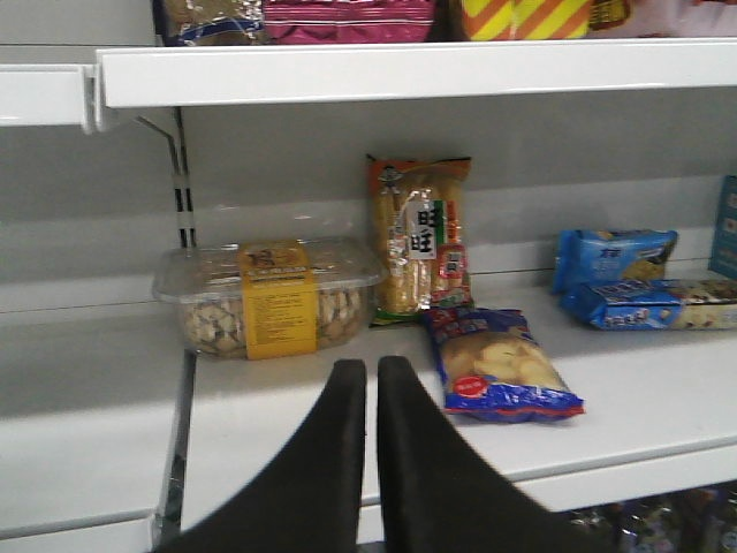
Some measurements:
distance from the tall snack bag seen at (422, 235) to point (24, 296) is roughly 18.8 in
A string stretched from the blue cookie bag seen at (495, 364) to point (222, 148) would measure 15.5 in.
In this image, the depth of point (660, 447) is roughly 18.3 in.
